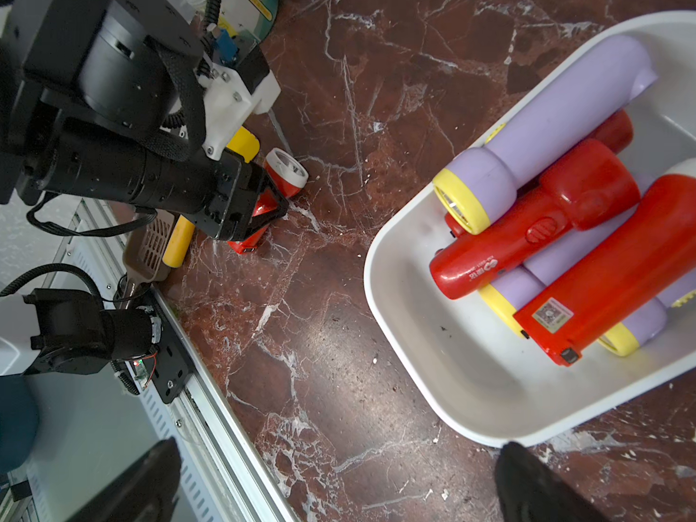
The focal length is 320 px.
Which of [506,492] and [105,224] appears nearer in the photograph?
[506,492]

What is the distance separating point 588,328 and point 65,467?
776 millimetres

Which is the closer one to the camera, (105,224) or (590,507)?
(590,507)

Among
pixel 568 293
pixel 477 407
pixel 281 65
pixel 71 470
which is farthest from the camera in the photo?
pixel 71 470

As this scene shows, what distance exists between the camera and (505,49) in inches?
11.32

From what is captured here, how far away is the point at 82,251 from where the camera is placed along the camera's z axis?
1.854 feet

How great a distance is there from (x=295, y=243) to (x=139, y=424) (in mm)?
358

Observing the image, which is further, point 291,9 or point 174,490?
point 291,9

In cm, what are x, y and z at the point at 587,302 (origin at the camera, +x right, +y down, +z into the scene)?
(13.3, 2.2, 18.4)

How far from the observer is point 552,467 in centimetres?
24.4

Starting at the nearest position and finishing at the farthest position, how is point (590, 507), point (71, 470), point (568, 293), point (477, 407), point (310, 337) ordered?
point (590, 507), point (568, 293), point (477, 407), point (310, 337), point (71, 470)

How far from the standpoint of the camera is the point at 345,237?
1.106 feet

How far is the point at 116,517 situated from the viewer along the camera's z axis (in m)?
0.065

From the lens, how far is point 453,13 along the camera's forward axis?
1.017 feet

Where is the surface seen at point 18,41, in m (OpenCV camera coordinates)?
(-0.158, -0.098, 0.149)

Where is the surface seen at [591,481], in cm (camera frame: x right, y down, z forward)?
(17.4, 14.8, 23.3)

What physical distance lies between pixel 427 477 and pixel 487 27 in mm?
374

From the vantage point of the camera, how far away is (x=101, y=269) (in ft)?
1.745

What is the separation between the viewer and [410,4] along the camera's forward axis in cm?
33.0

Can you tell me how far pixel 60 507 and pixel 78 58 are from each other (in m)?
0.725

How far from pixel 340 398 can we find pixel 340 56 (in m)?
0.343

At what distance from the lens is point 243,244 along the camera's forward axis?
1.206 feet

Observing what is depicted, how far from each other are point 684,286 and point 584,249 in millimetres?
51
